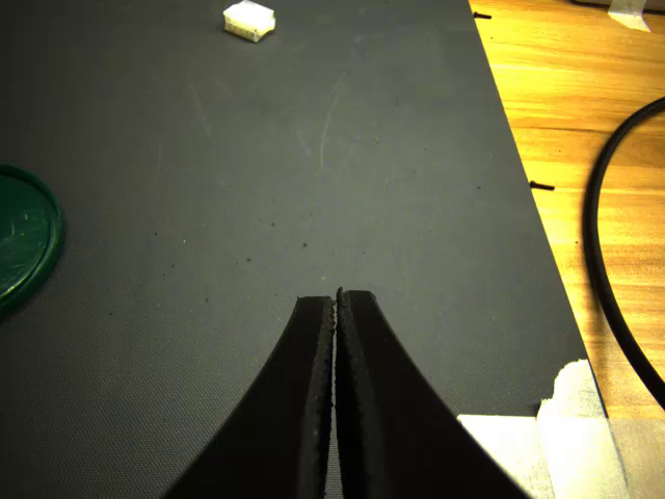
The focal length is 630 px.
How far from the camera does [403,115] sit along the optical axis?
0.359m

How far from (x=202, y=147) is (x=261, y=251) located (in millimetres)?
72

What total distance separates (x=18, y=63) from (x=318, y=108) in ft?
0.539

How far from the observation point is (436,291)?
0.963 feet

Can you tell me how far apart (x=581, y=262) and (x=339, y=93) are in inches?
6.34

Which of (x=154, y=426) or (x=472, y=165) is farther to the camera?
(x=472, y=165)

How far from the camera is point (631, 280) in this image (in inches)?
12.22

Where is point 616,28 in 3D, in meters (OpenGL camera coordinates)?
(0.189, 0.148, -0.426)

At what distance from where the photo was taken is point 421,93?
1.214 feet

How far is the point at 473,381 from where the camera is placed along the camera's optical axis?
0.881 ft

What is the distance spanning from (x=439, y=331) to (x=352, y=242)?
59 millimetres

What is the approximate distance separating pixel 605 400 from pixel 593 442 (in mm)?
22

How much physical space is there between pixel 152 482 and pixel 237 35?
0.850ft

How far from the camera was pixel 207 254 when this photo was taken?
11.58 inches

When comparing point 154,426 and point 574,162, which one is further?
point 574,162

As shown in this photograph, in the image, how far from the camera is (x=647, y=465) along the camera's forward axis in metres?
0.255

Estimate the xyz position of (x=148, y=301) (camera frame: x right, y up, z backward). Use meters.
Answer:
(-0.081, -0.022, -0.275)

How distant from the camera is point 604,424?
0.861ft

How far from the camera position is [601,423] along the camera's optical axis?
0.860ft

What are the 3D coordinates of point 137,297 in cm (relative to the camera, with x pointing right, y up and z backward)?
(-8.5, -2.0, -27.6)
